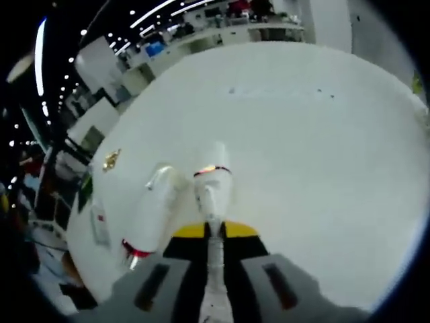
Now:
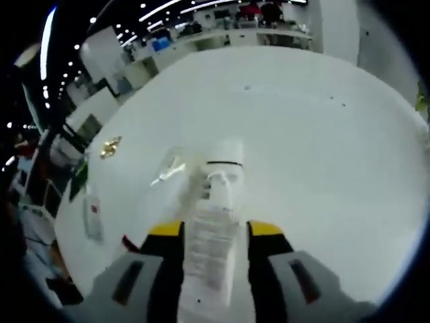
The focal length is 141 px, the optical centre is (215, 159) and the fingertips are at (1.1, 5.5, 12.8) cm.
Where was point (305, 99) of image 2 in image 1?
[293, 96]
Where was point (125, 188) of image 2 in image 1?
[126, 197]
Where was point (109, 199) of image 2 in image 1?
[113, 208]
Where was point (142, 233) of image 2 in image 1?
[142, 237]
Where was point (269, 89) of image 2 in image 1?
[256, 89]
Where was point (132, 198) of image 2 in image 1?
[132, 206]
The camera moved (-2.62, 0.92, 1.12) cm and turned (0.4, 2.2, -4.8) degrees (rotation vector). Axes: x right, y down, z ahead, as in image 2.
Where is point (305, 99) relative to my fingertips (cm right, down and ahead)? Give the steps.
Match in image 1: (293, 96)
Lens distortion: too large to triangulate
Estimated depth ≈ 22.3 cm
Right of the camera ≈ 18.0 cm
Down from the camera ≈ -12.0 cm
From the fingertips = (right, down, depth) - fingertips = (18.0, -12.0, 22.3) - (1.1, 5.5, 12.8) = (16.9, -17.5, 9.5) cm
Between the fingers? no
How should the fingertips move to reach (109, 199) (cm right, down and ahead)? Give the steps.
Match in image 1: (113, 208)
Lens distortion: too large to triangulate
Estimated depth ≈ 19.2 cm
Right of the camera ≈ -19.2 cm
Down from the camera ≈ 7.2 cm
From the fingertips = (right, down, depth) - fingertips = (-19.2, 7.2, 19.2) - (1.1, 5.5, 12.8) = (-20.3, 1.7, 6.4) cm
Between the fingers? no
